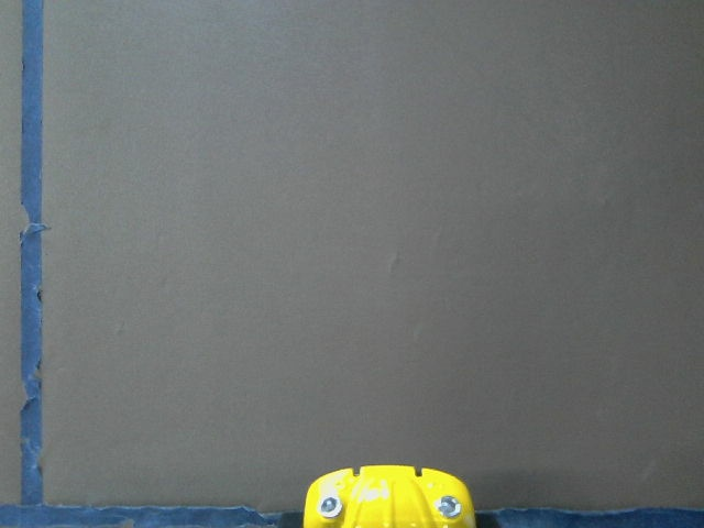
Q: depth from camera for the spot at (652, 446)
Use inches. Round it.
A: 8
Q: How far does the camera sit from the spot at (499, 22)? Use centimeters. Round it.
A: 22
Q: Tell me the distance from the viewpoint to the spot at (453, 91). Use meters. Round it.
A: 0.22
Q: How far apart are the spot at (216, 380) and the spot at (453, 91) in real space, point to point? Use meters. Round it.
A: 0.16
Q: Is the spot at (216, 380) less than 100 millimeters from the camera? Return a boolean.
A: false
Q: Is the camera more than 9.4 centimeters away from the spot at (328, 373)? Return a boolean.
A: true
